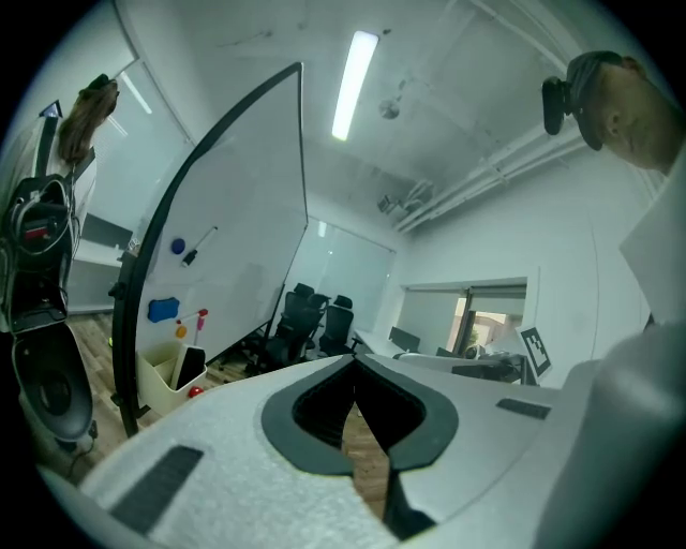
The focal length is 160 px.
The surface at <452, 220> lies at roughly 7.4 feet from the camera.
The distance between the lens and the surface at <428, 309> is 7.7 feet.
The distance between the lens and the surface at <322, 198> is 9.8 feet.
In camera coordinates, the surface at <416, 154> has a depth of 7.0 feet.
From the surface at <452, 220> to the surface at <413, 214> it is 2.2 feet.
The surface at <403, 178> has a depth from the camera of 9.1 feet.
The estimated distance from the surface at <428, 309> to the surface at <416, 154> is 8.1 feet.
